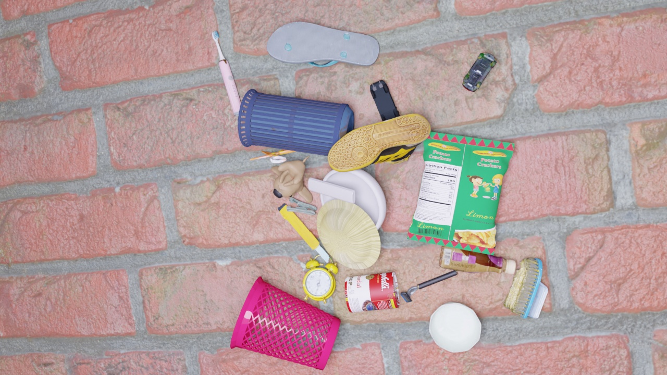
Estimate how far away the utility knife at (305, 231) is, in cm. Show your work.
Edge pixels: (280, 206), (330, 261)
True size across the line of sight ~ 18.5 cm
Apparent size = sqrt((330 - 280)**2 + (261 - 206)**2) = 74 px
Focal length ~ 480 px
Depth = focal length * true size / apparent size = 480 * 18.5 / 74 = 120.0 cm
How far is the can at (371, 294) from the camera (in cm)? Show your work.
Edge pixels: (345, 295), (398, 289)
True size across the line of sight ~ 13.0 cm
Apparent size = sqrt((398 - 345)**2 + (295 - 289)**2) = 53 px
Depth = focal length * true size / apparent size = 480 * 13.0 / 53 = 117.7 cm
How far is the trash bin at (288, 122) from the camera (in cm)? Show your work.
Edge pixels: (238, 111), (352, 129)
True size across the line of sight ~ 27.3 cm
Apparent size = sqrt((352 - 238)**2 + (129 - 111)**2) = 115 px
Depth = focal length * true size / apparent size = 480 * 27.3 / 115 = 113.9 cm
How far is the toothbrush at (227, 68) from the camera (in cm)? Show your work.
Edge pixels: (214, 31), (238, 112)
True size across the line of sight ~ 21.7 cm
Apparent size = sqrt((238 - 214)**2 + (112 - 31)**2) = 84 px
Depth = focal length * true size / apparent size = 480 * 21.7 / 84 = 124.0 cm
